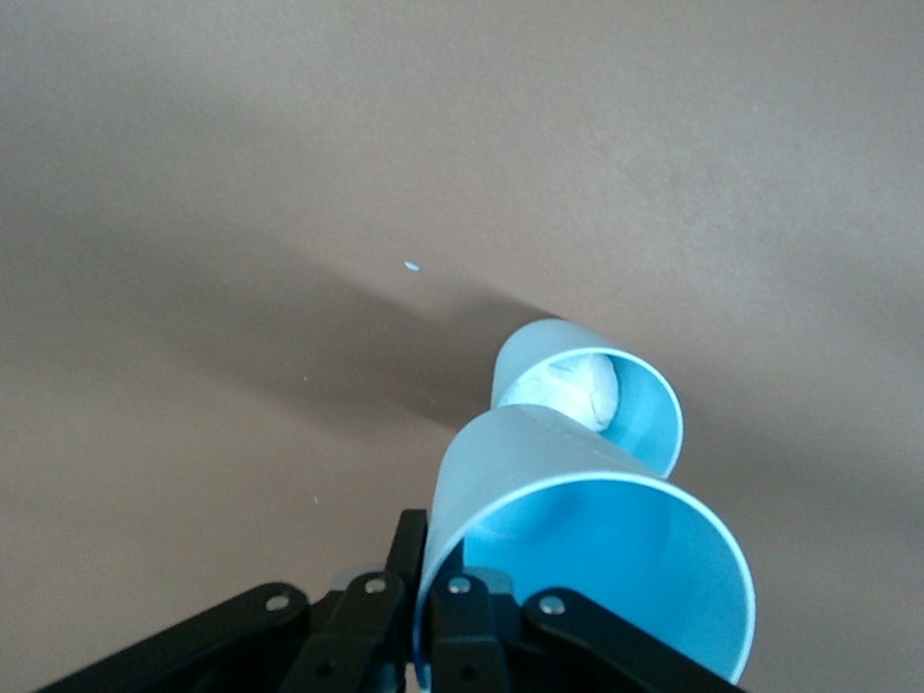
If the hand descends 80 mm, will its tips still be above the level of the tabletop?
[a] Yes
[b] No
a
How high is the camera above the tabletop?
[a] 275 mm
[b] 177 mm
a
